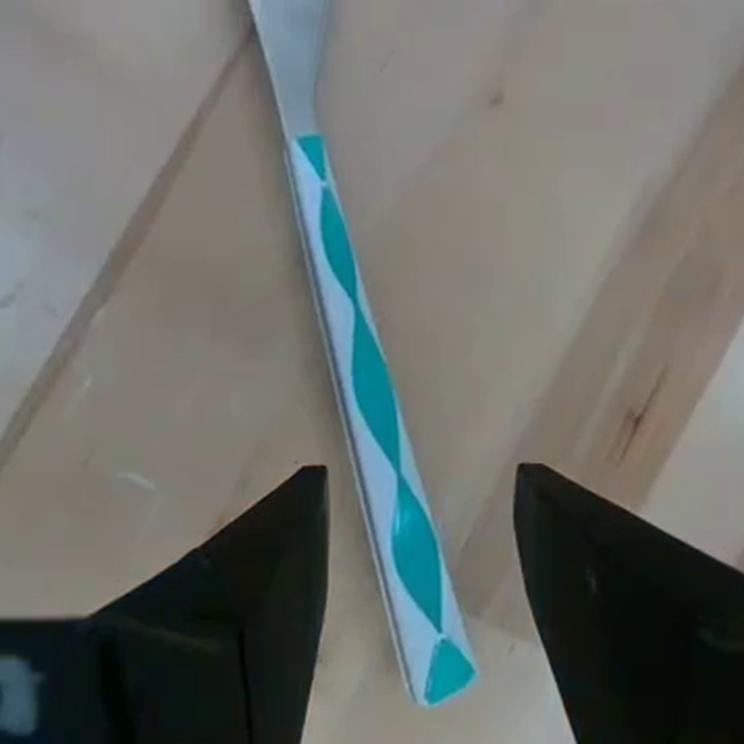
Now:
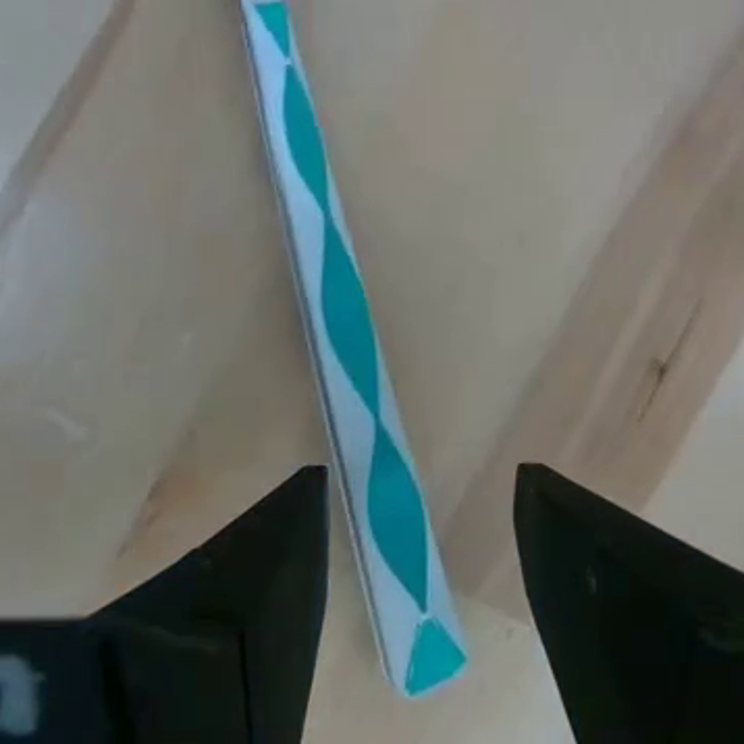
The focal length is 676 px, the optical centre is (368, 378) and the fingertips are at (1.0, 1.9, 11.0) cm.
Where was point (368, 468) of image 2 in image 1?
[391, 512]
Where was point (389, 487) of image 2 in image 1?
[408, 526]
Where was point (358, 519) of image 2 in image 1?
[383, 555]
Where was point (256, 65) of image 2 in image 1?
[297, 186]
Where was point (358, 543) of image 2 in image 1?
[383, 575]
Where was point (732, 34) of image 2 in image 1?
[691, 134]
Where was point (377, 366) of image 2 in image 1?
[397, 424]
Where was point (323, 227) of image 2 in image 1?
[353, 314]
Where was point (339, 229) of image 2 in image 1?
[366, 316]
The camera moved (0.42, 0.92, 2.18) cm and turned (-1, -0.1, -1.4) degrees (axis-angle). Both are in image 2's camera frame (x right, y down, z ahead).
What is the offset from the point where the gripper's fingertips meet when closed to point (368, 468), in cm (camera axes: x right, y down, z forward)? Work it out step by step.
In image 1: (391, 512)
Lens distortion: small
Corrected for the turn = (391, 512) rotated by (1, 0.1, 1.4) degrees = (389, 500)
Shift in y = 500 - 468 = 32 px
Pixels from centre = 500 - 378 = 122 px
Depth = (focal length · move down - pixels from centre · move ahead) / shift = (676 · 0.92 - 122 · 2.18) / 32 = (621.92 - 265.96) / 32 = 355.96 / 32 = 11.1 cm
Right of the camera = (x - centre x) · depth / focal length = (368 - 368) · 11.1 / 676 = 0.0 cm
Down from the camera = (y - centre y) · depth / focal length = (468 - 378) · 11.1 / 676 = 1.5 cm
From the fingertips = (right, down, depth) - fingertips = (0.0, 1.5, 11.1) - (1.0, 1.9, 11.0) = (-1.0, -0.4, 0.1) cm
Between the fingers? yes
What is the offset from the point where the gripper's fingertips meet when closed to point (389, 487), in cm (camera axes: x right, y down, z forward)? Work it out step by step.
In image 1: (408, 526)
Lens distortion: small
Corrected for the turn = (408, 526) rotated by (1, 0.1, 1.4) degrees = (406, 515)
Shift in y = 515 - 487 = 28 px
Pixels from centre = 515 - 378 = 137 px
Depth = (focal length · move down - pixels from centre · move ahead) / shift = (676 · 0.92 - 137 · 2.18) / 28 = (621.92 - 298.66) / 28 = 323.26 / 28 = 11.5 cm
Right of the camera = (x - centre x) · depth / focal length = (389 - 368) · 11.5 / 676 = 0.4 cm
Down from the camera = (y - centre y) · depth / focal length = (487 - 378) · 11.5 / 676 = 1.9 cm
From the fingertips = (right, down, depth) - fingertips = (0.4, 1.9, 11.5) - (1.0, 1.9, 11.0) = (-0.6, 0.0, 0.5) cm
Between the fingers? maybe
